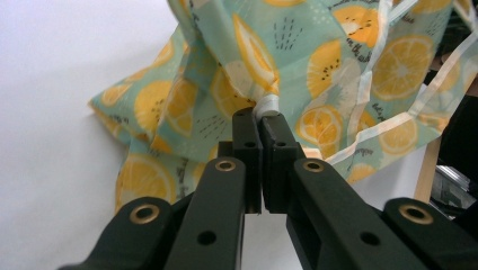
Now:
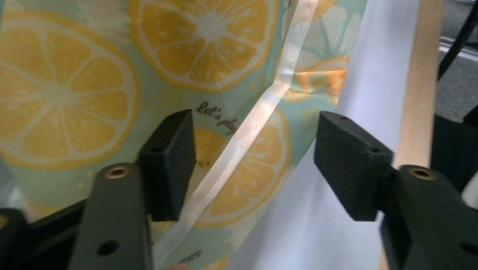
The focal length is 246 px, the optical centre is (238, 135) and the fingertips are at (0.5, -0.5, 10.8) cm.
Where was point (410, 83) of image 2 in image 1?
[421, 175]
